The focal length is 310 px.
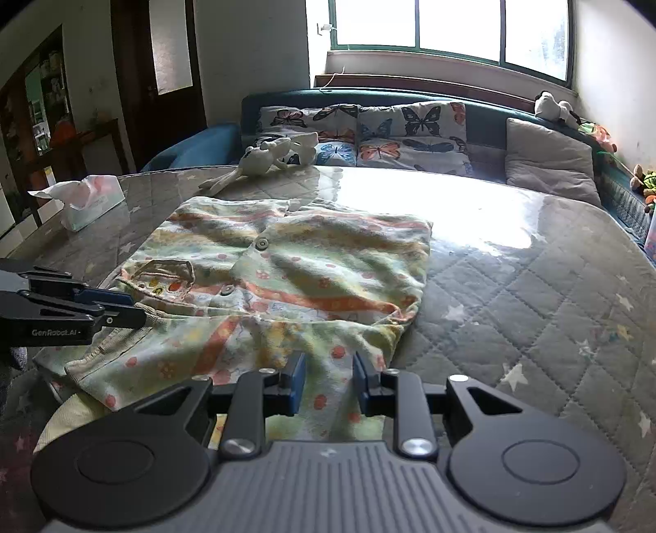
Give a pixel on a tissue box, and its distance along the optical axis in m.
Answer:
(90, 201), 0.409 m

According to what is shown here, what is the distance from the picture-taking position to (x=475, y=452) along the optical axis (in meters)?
0.050

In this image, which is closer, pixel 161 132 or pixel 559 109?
pixel 559 109

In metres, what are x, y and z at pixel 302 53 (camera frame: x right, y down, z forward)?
(-0.156, -1.410, 1.474)

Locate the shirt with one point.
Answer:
(295, 263)

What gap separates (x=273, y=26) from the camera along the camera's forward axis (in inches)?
53.51

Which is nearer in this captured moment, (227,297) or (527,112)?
(227,297)

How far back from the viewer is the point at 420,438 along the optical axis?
0.058 meters

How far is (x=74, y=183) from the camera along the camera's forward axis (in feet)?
1.262

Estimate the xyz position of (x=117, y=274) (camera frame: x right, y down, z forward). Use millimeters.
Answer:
(-253, -11, 302)

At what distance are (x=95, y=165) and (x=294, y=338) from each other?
324.8 centimetres

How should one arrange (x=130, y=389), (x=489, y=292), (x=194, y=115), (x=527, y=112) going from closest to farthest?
(x=130, y=389)
(x=489, y=292)
(x=527, y=112)
(x=194, y=115)

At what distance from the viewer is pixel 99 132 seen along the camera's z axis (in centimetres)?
179.3

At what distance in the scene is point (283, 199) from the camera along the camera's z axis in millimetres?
398

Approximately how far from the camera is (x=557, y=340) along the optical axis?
0.669 feet

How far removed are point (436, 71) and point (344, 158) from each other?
1278 millimetres

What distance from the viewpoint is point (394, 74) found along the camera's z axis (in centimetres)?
185.6

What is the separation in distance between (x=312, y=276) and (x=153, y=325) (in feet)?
0.475

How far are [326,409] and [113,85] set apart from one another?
2.948 m
